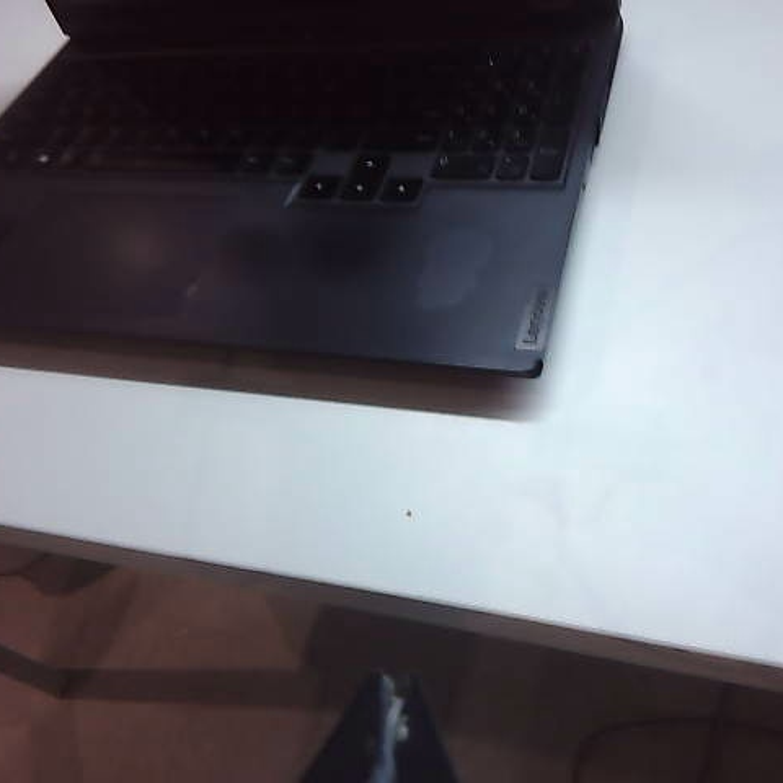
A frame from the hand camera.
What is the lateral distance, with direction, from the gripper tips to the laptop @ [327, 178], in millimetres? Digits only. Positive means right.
-60

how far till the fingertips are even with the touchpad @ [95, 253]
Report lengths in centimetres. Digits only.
26.9

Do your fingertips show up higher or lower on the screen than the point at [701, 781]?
higher

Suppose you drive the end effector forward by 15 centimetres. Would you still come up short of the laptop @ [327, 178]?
yes

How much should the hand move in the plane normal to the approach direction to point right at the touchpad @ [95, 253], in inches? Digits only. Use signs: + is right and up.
-6.6, -1.9

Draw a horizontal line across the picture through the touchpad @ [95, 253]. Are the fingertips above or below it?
below

